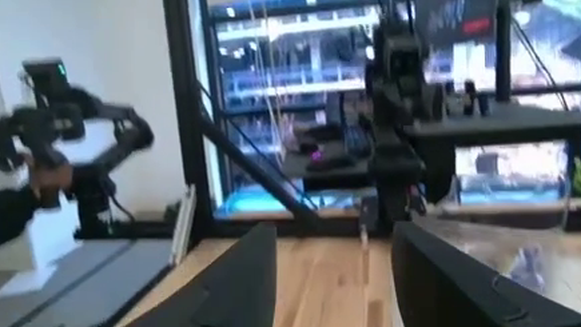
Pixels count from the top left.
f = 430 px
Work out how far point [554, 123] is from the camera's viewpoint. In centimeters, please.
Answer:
~103.0 centimeters.
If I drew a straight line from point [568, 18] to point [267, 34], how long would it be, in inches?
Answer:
~81.2 inches.
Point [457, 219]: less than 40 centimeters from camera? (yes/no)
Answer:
No.
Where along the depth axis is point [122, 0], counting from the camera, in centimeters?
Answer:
~208.5 centimeters.
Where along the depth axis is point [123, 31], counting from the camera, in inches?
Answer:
~82.6 inches.
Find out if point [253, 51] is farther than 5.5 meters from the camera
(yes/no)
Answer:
No.
